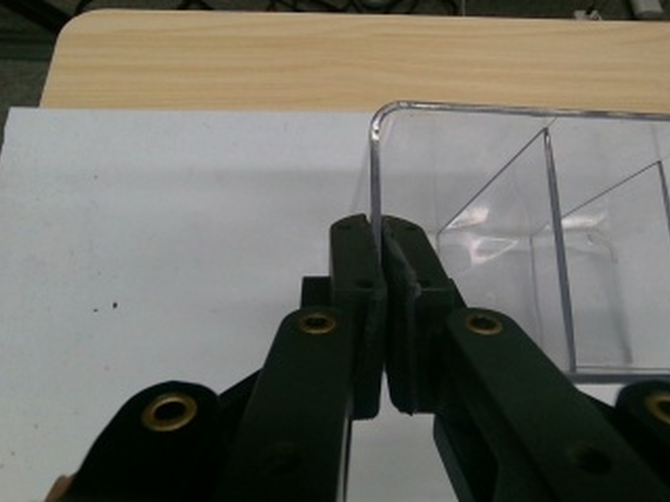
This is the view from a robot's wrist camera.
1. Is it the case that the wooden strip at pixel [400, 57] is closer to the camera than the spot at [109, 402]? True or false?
false
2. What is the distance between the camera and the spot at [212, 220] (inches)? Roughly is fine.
8 inches from the camera.
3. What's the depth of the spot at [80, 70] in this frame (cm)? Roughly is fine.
It's about 26 centimeters away.
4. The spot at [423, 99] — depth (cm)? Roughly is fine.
The camera is 27 centimeters from the spot at [423, 99].
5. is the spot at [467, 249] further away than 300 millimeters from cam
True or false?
false
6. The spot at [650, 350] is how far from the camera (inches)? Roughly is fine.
8 inches, roughly.
